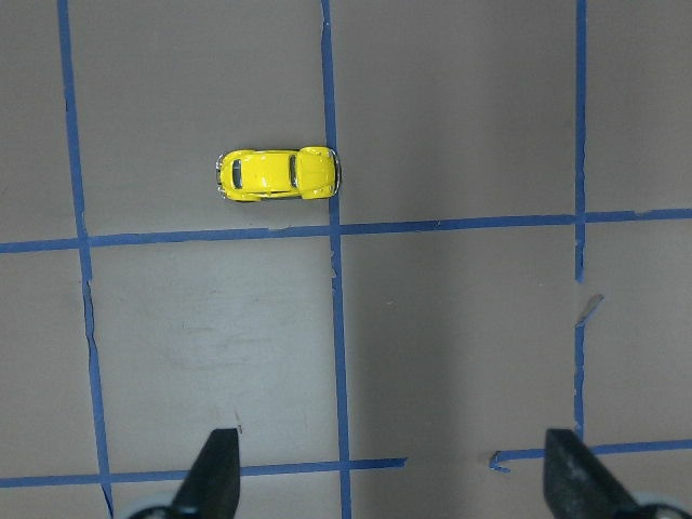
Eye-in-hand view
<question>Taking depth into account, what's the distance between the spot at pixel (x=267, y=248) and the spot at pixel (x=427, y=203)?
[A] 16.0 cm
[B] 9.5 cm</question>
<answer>[A]</answer>
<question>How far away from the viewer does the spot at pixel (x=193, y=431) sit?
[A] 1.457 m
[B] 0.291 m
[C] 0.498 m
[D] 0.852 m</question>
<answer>[C]</answer>
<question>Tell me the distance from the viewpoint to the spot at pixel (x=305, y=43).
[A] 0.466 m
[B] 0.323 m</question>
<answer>[A]</answer>
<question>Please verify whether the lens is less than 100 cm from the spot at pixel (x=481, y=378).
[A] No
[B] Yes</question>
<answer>[B]</answer>
